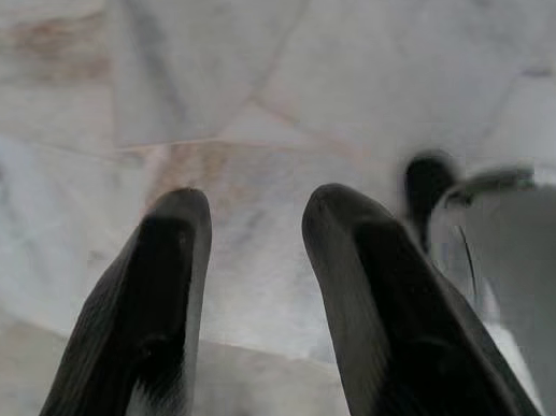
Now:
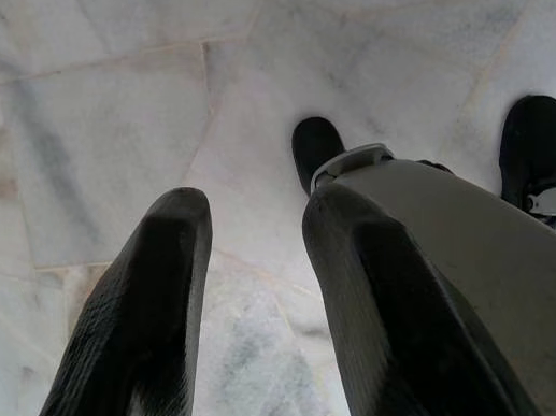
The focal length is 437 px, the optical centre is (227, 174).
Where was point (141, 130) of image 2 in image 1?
[237, 8]
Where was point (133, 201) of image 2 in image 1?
[223, 78]
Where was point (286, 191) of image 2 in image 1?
[380, 67]
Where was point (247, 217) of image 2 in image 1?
[339, 94]
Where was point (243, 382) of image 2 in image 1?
hidden
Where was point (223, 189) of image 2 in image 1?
[315, 66]
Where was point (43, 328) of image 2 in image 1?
[119, 210]
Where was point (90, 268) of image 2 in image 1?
[174, 146]
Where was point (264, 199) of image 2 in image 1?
[356, 75]
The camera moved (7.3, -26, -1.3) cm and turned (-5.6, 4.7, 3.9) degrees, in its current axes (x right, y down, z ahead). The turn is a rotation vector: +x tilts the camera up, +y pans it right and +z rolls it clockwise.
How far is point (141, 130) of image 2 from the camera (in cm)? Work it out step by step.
In image 1: (237, 8)
Lens distortion: small
Corrected for the turn = (237, 8) rotated by (5.6, -4.7, -3.9) degrees = (187, -42)
Parallax in y = -42 − 130 = -172 px
Pixels from centre = -42 − 174 = -216 px
Depth = (focal length × move down − pixels from centre × move ahead) / parallax = (437 × (-26) − (-216) × (-1.3)) / (-172) = (-11362 − 280.8) / (-172) = -11642.8 / (-172) = 67.7 cm
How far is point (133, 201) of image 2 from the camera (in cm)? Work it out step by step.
In image 1: (223, 78)
Lens distortion: small
Corrected for the turn = (223, 78) rotated by (5.6, -4.7, -3.9) degrees = (178, 33)
Parallax in y = 33 − 201 = -168 px
Pixels from centre = 33 − 174 = -141 px
Depth = (focal length × move down − pixels from centre × move ahead) / parallax = (437 × (-26) − (-141) × (-1.3)) / (-168) = (-11362 − 183.3) / (-168) = -11545.3 / (-168) = 68.7 cm
